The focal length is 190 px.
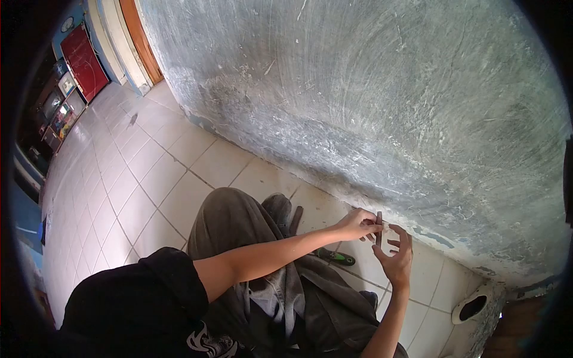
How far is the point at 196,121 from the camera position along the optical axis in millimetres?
729

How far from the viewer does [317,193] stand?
599 millimetres

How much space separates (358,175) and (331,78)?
24.7 centimetres

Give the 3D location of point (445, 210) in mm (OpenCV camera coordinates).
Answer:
(359, 69, 333)

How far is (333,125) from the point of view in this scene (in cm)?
35.0

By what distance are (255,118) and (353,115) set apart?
0.924 ft

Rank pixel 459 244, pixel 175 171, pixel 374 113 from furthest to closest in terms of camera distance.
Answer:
pixel 175 171
pixel 459 244
pixel 374 113

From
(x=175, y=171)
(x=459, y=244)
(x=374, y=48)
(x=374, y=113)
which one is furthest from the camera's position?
(x=175, y=171)

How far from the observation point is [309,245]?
1.072ft

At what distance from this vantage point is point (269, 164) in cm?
65.1

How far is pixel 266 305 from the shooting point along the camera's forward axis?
320 millimetres

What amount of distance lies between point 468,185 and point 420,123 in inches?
6.81

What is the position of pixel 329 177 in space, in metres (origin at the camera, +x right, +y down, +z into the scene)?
(0.095, -0.010, 0.514)

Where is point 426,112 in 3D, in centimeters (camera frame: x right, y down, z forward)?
(19.3, -10.3, 20.8)

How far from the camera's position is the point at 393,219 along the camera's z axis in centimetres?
49.5

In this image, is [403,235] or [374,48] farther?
[403,235]

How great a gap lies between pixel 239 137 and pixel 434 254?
0.830 meters

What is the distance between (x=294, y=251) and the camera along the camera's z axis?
0.314 m

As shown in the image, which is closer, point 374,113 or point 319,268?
point 374,113

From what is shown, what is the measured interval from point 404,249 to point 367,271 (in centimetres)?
21.8

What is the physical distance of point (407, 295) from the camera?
24.8 centimetres

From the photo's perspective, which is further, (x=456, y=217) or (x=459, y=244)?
(x=459, y=244)

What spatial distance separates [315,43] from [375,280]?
597 mm
